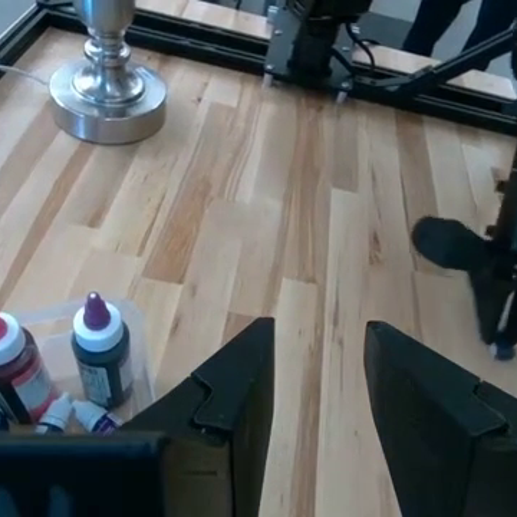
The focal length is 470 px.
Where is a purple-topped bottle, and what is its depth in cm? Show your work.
Position in the image: (99, 328)
Endpoints: (74, 352), (128, 348)
Apparent size = √((128 - 74)² + (352 - 348)²) = 54 px
Real size ≈ 3.2 cm
Distance = focal length × real size / apparent size = 470 × 3.2 / 54 = 27.9 cm
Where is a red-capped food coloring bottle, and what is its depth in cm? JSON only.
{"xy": [6, 364], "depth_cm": 26.4}
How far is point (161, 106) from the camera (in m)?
0.545
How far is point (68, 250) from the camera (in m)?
0.426
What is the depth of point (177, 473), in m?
0.036
